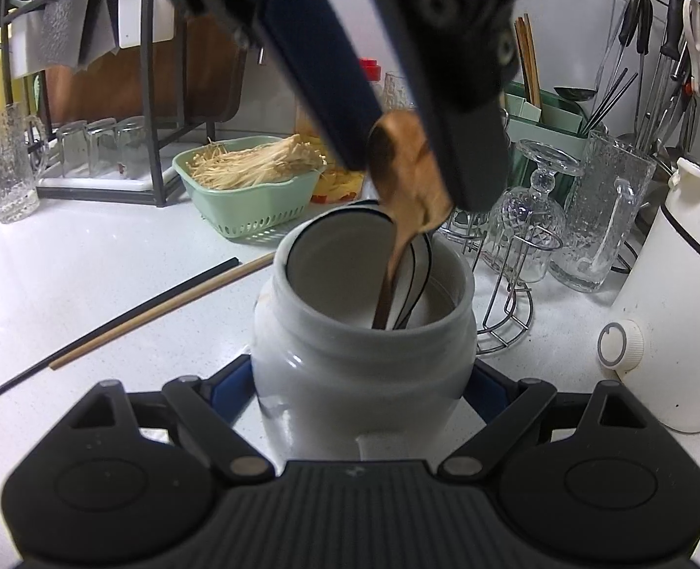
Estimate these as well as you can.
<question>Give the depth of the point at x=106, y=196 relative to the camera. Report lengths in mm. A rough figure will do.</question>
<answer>367 mm</answer>
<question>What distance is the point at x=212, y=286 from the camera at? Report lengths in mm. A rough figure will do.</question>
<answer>279 mm</answer>
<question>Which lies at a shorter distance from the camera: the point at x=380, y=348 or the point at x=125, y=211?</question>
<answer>the point at x=380, y=348</answer>
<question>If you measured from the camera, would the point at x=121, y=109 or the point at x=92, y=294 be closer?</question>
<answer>the point at x=92, y=294</answer>
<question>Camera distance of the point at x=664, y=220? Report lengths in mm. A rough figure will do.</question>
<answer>192 mm</answer>
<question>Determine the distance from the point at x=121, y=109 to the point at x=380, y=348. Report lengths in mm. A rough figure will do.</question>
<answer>496 mm</answer>
